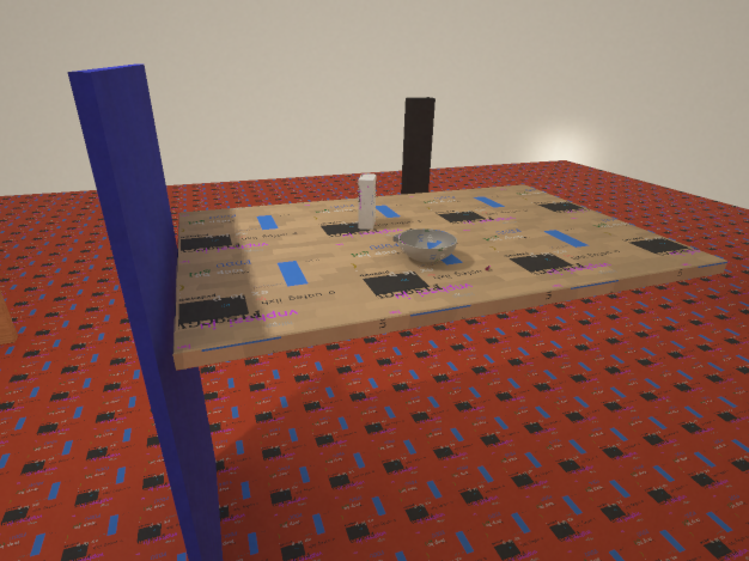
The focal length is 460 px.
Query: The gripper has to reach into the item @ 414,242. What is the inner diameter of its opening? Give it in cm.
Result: 11
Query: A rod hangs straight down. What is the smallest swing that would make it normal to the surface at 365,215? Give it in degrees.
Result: 90
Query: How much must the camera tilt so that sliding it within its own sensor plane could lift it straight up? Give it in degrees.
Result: 25
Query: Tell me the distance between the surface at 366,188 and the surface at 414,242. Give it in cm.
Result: 18
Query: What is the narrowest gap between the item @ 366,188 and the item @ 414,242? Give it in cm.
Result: 15
